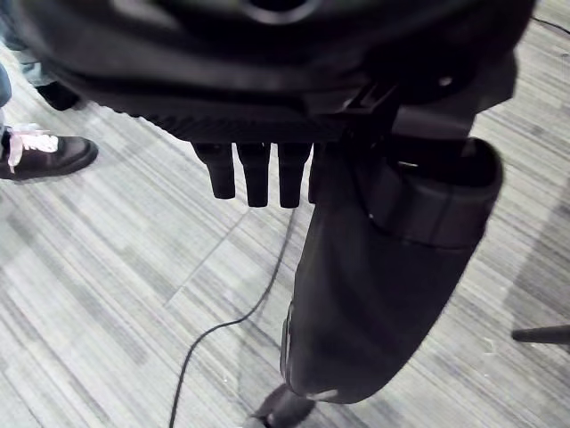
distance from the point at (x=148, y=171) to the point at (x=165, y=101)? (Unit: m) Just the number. 0.762
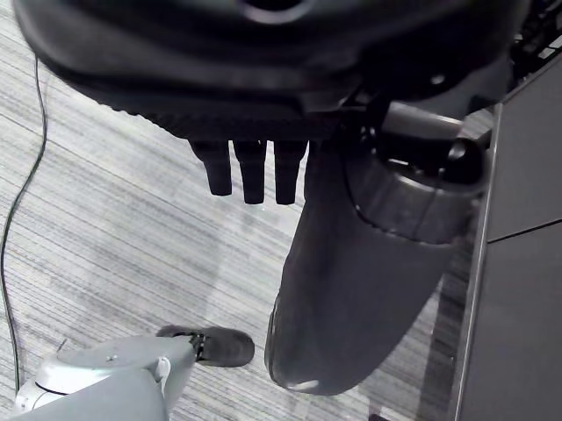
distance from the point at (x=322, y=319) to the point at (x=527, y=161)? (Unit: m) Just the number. 0.545
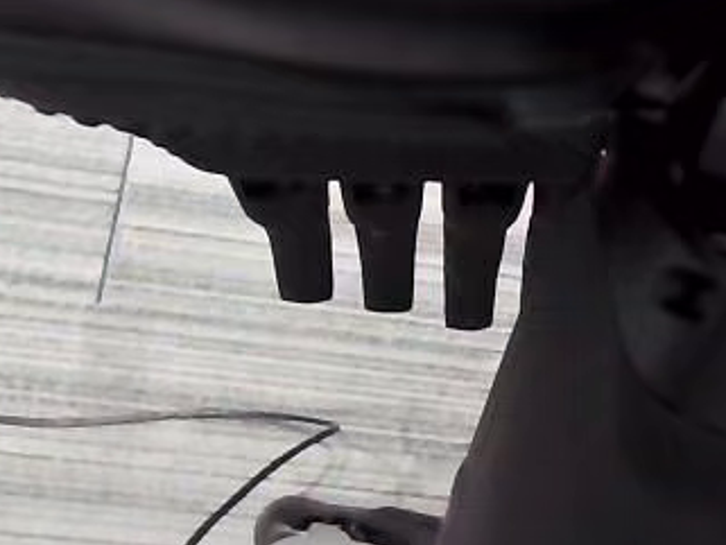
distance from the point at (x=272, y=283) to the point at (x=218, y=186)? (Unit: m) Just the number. 0.106
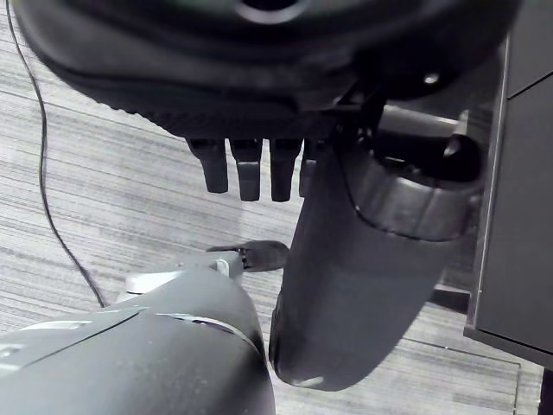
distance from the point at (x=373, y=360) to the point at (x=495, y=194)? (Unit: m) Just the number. 0.405
